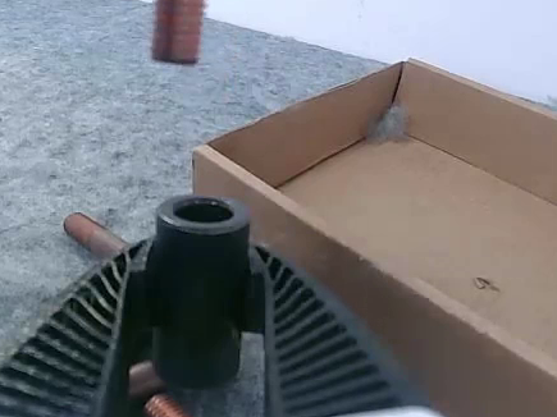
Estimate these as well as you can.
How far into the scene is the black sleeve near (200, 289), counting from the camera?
around 11.8 cm
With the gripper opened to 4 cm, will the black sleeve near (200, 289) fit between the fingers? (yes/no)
yes
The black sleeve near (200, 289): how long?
around 4.1 cm
